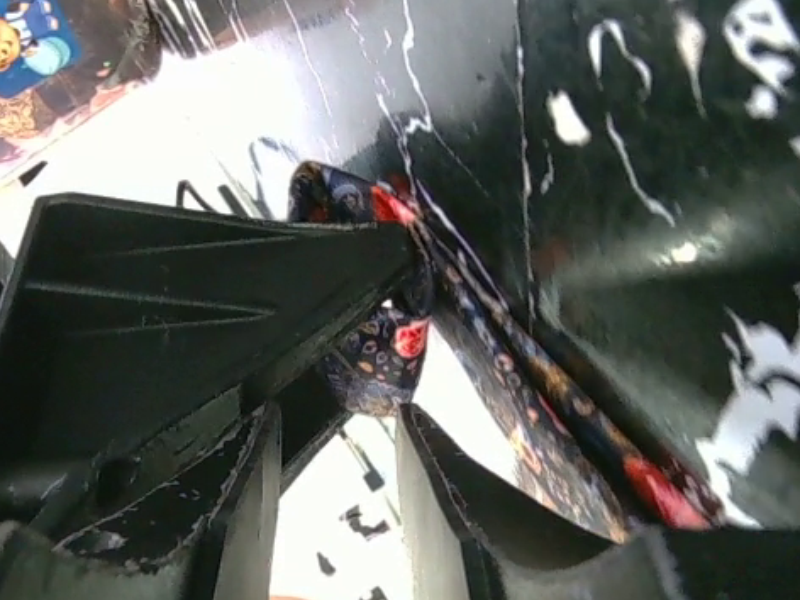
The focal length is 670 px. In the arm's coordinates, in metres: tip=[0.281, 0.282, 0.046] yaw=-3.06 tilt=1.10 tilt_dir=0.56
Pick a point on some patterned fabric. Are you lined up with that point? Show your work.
Patterned fabric: pixel (578, 463)
Going straight down, the gripper lands at: (395, 375)
Gap right in the image ≈ 0.037 m
Gap up in the image ≈ 0.006 m, after correcting for the viewing angle (in raw pixels, the point is below the landing spot)
Image right, in the arm's axes = (cos(yaw), sin(yaw)) = (cos(-3.06), sin(-3.06)) = (-0.997, -0.082)
Image up, in the arm's axes = (-sin(yaw), cos(yaw)) = (0.082, -0.997)
Move = gap right * image right + gap up * image up = 0.037 * (-0.997, -0.082) + 0.006 * (0.082, -0.997) = (-0.036, -0.009) m
New position = tip + move = (0.281, 0.282) + (-0.036, -0.009) = (0.245, 0.273) m
Distance to move = sqrt((-0.036)^2 + (-0.009)^2) = 0.037 m
Lined up (within 0.02 m)? 0.037 >= 0.02, so no
